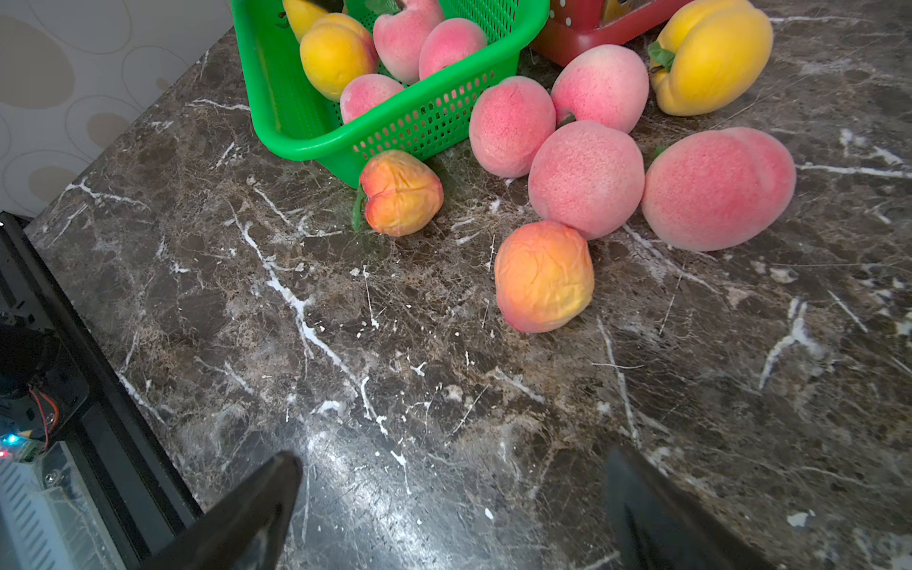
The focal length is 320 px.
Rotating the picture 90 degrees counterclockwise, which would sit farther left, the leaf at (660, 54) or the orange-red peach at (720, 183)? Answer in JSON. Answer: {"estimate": "the leaf"}
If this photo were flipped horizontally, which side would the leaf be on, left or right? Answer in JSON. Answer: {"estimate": "left"}
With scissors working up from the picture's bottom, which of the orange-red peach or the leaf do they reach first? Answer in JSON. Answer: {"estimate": "the orange-red peach"}
